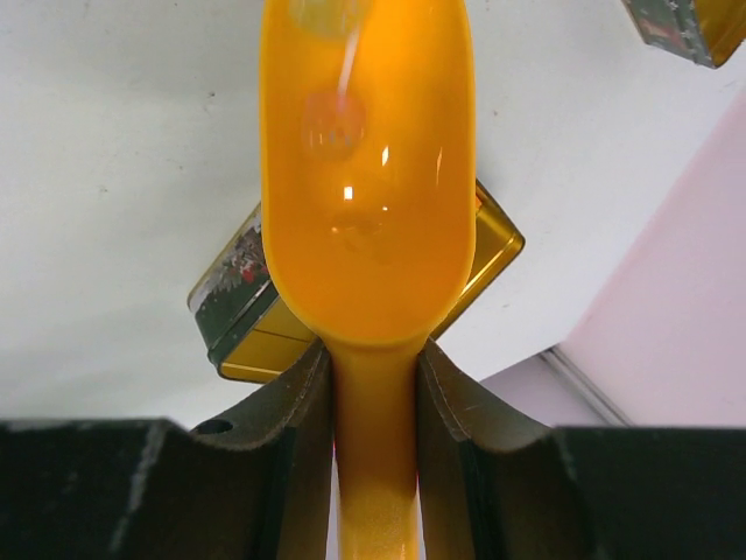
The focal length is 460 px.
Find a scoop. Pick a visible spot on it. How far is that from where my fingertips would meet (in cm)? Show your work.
Where the fingertips would meet: at (370, 328), depth ≈ 14.9 cm
Scoop: at (368, 158), depth ≈ 11.6 cm
Ahead = object depth - fingertip depth = 11.6 - 14.9 = -3.3 cm
Right of the fingertips ≈ 0.0 cm
Down from the fingertips ≈ -4.7 cm
Straight-line distance = sqrt(ahead^2 + right^2 + down^2) = sqrt((-3.3)^2 + 0.0^2 + (-4.7)^2) = 5.7 cm
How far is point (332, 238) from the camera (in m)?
0.116
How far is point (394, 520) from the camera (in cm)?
11.7
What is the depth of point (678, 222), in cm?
59.7
